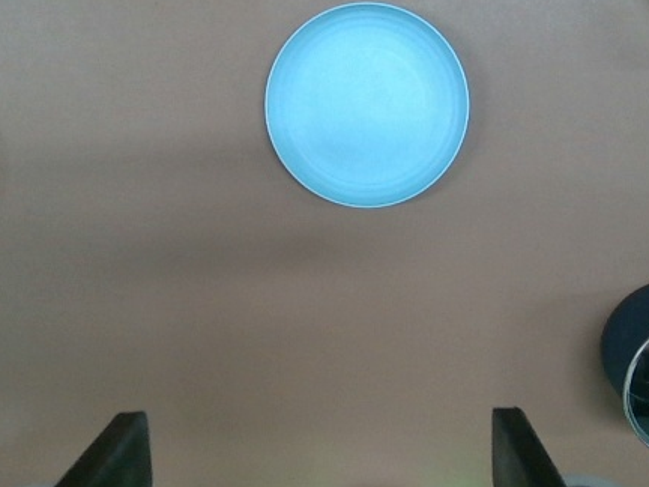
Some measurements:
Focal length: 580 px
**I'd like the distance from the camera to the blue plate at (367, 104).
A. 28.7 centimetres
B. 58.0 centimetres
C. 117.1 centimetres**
B

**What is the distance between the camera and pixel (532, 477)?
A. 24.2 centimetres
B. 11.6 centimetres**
B

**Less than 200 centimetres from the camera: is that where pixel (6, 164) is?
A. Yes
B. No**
A

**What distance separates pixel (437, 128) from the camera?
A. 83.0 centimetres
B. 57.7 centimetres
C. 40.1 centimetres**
B

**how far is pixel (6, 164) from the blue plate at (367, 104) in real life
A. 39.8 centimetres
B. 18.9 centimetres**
A

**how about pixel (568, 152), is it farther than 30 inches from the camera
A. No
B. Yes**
A

